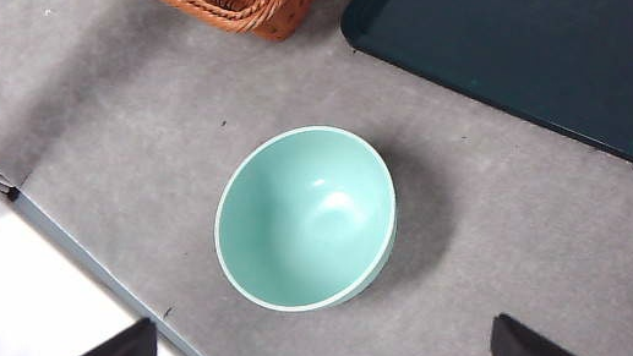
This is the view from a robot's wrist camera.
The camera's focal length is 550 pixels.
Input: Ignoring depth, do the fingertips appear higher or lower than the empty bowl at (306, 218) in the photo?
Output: Lower.
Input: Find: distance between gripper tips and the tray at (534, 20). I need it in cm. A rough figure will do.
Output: 33 cm.
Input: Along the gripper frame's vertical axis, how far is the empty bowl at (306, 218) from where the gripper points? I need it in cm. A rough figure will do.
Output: Down: 8 cm.
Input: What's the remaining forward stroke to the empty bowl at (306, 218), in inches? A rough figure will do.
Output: 10 in.
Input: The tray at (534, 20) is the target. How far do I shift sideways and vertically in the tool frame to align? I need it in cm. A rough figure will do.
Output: Right: 14 cm and up: 5 cm.
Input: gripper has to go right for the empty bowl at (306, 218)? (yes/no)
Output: No.
